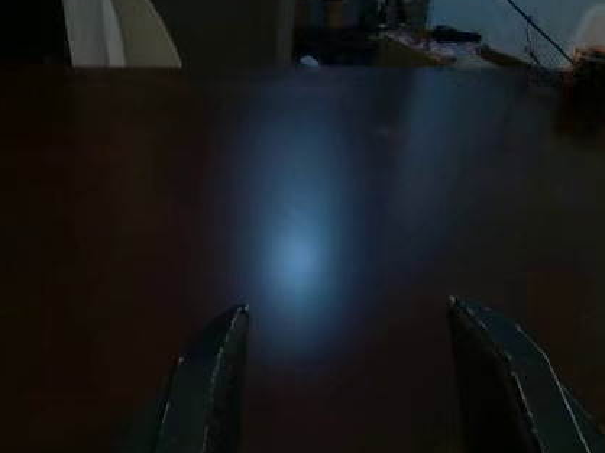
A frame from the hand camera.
Query: From this vantage point, how far off is the surface at column 463, row 369? Answer in mm.
Result: About 98mm.
Query: From the camera, how far is the surface at column 152, row 421? Answer in mm.
Result: Roughly 78mm.
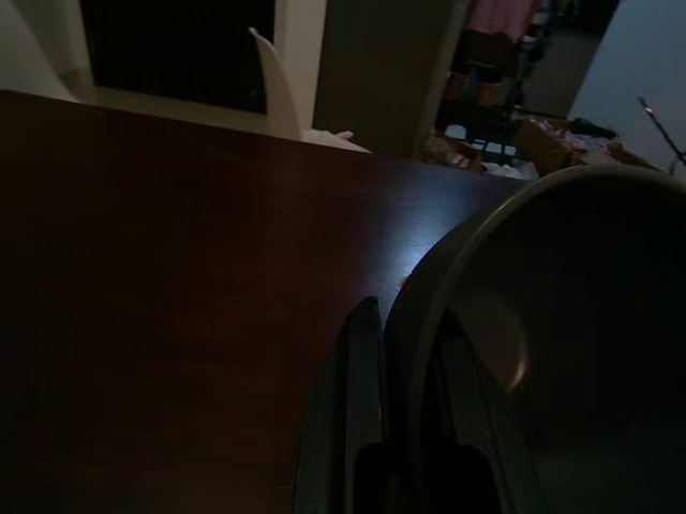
Query: From this vantage point, how far off is the surface at column 408, row 449? Answer in mm.
Result: About 76mm.
Query: From the camera, how far is the surface at column 528, row 305? Answer in mm.
Result: Roughly 141mm.
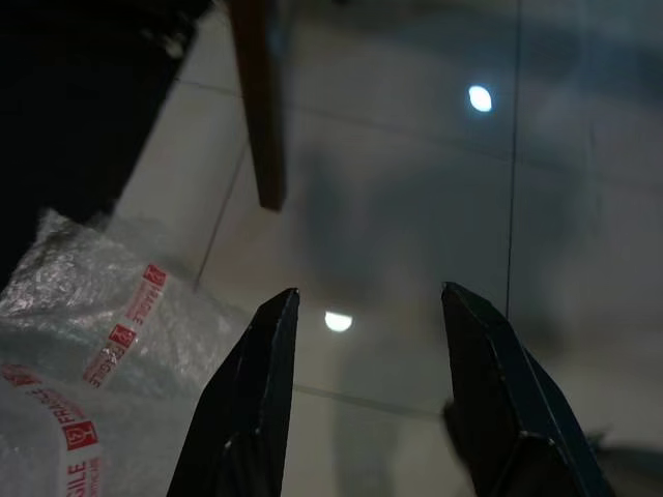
Query: From this vantage point, how far off is the surface at column 222, row 272? Answer in mm.
Result: About 770mm.
Query: From the camera, how far is the surface at column 215, row 393? Answer in mm.
Result: Roughly 76mm.
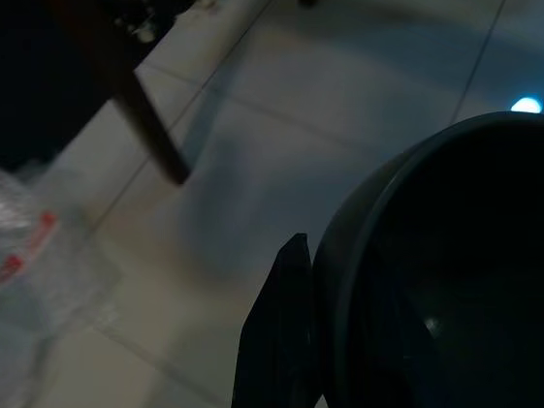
Query: From this vantage point, how far off is the surface at column 304, row 110? Answer in mm.
Result: About 865mm.
Query: From the camera, how far is the surface at column 279, row 57? Answer in mm.
Result: Roughly 917mm.
